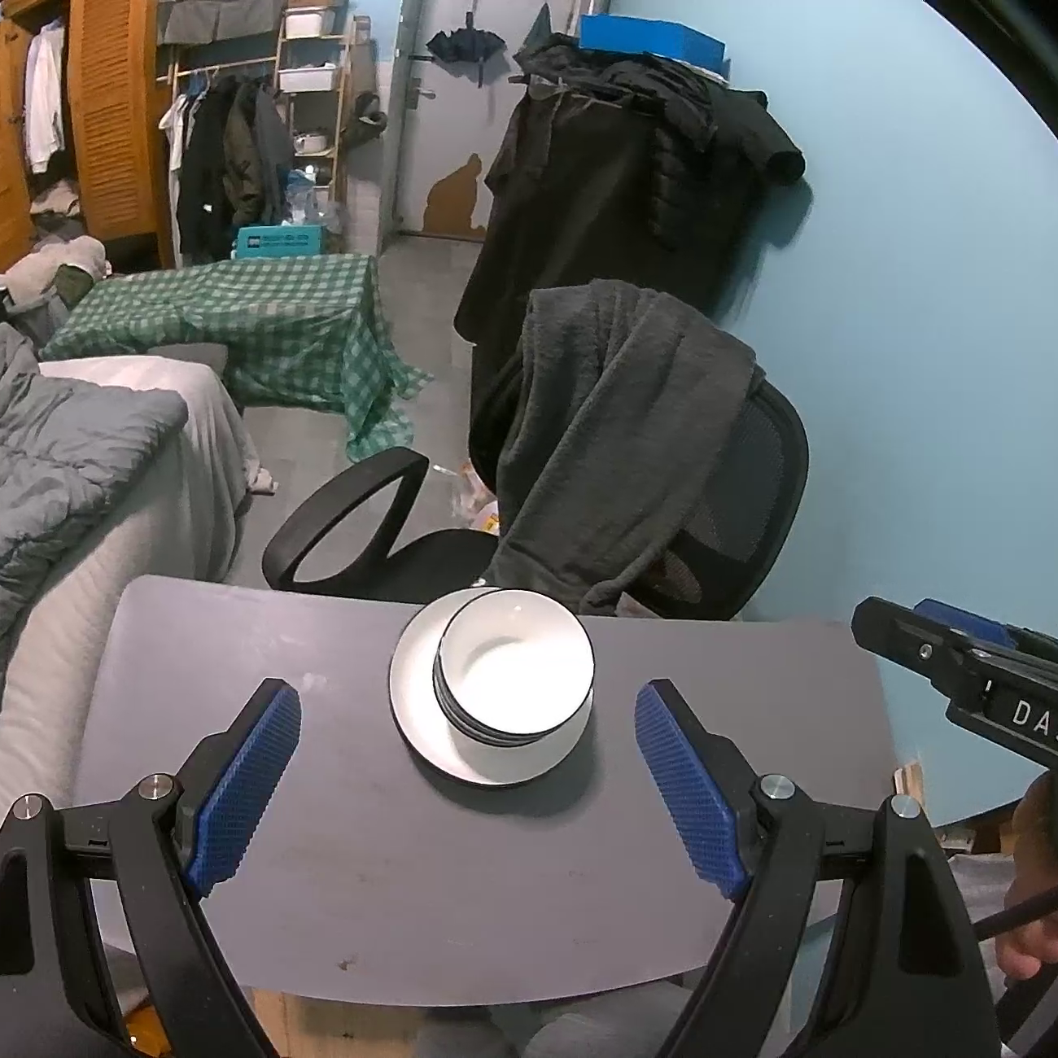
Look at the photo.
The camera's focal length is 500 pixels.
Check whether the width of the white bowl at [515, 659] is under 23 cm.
yes

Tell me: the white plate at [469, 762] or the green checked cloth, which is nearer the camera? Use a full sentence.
Comparing how far the white plate at [469, 762] and the green checked cloth are from the camera, the nearer is the white plate.

